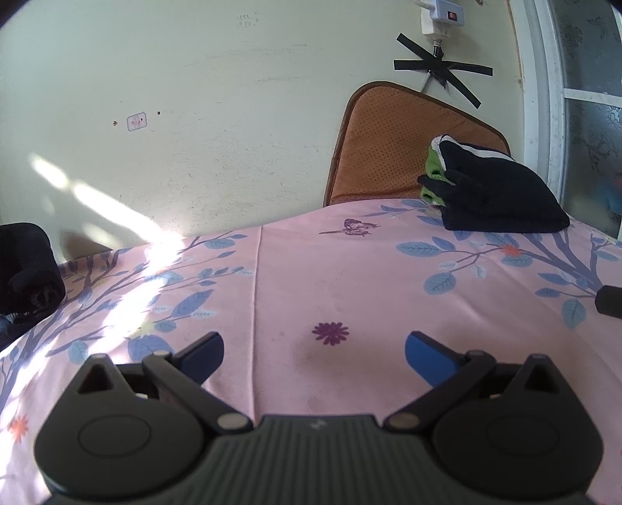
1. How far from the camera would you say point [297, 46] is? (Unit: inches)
13 inches
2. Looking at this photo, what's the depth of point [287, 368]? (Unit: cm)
17 centimetres
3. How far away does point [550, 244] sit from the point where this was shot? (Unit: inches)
10 inches
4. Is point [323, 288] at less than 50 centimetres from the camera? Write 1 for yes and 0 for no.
1
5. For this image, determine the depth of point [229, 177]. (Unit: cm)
40 centimetres
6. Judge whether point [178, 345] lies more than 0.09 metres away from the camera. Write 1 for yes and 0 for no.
1
